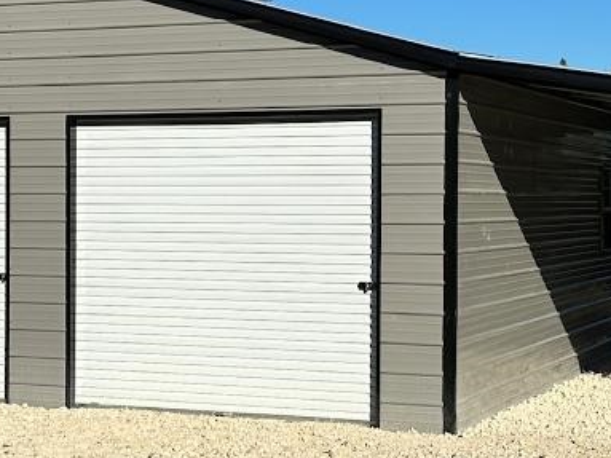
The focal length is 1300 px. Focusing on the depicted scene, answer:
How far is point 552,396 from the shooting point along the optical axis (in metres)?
10.1

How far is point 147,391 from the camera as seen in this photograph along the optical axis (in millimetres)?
9258

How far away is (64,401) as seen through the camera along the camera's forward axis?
937 centimetres

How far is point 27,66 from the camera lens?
9.55 meters

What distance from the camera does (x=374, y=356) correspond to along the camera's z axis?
28.3 feet

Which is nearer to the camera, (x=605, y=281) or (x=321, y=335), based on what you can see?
(x=321, y=335)

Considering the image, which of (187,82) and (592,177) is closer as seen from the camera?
(187,82)

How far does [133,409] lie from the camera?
9.26 metres

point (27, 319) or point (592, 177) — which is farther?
point (592, 177)

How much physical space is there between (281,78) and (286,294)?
1468mm

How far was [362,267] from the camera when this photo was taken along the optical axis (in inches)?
342

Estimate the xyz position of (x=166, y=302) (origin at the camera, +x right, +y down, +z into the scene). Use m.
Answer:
(-0.98, 0.52, 9.22)

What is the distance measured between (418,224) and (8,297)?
3145 millimetres

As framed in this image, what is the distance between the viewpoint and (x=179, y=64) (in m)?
9.12

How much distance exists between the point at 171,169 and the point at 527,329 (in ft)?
9.89

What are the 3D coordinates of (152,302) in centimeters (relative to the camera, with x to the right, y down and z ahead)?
(-109, 52, 925)

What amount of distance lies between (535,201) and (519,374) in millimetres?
1391

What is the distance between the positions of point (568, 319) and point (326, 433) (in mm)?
3556

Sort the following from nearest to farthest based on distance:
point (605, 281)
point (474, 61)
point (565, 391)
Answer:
point (474, 61) < point (565, 391) < point (605, 281)

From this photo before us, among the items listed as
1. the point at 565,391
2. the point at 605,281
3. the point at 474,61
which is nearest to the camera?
the point at 474,61

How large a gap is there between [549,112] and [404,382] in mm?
3070

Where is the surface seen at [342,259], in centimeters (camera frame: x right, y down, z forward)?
(25, 21, 875)

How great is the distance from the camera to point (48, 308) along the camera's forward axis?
9.42m
